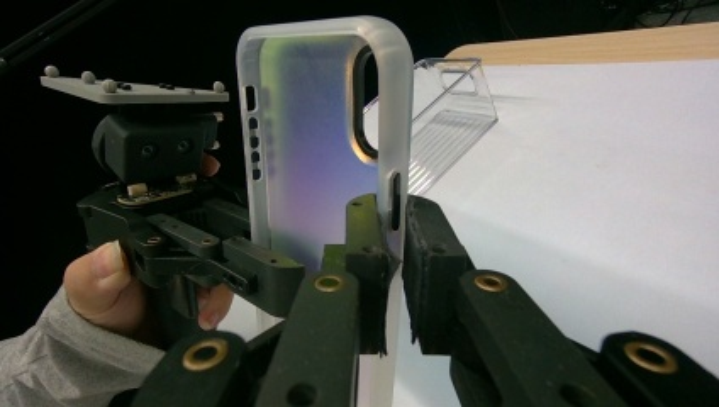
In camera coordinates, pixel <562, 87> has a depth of 38.9 centimeters.
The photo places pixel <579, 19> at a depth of 142.7 centimeters.
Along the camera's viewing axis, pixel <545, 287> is 24.5 centimeters out.
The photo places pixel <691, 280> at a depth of 20.6 centimeters.
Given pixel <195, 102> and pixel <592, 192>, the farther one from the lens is pixel <592, 192>.
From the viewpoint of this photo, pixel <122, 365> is 22.0 centimeters away.
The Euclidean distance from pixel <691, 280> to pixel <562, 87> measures 24.9 centimeters.
